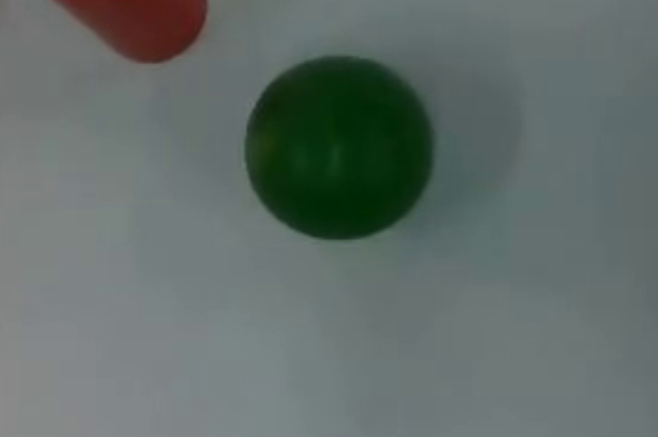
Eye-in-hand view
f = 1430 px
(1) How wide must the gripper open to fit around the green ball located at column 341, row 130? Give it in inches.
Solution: 1.7 inches
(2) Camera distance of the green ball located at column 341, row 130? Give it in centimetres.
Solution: 32.0 centimetres
